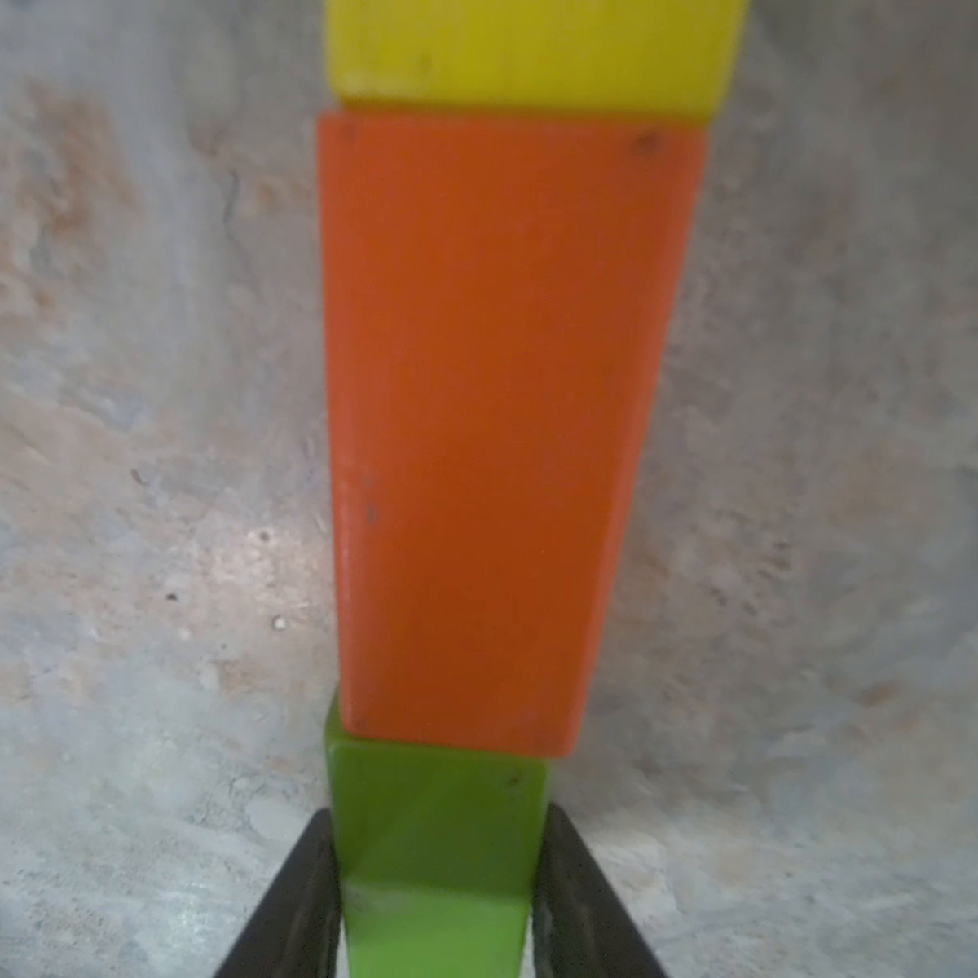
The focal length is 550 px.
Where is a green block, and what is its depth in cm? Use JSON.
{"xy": [440, 812], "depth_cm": 7.4}
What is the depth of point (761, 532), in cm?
7.1
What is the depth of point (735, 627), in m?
0.077
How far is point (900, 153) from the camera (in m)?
0.053
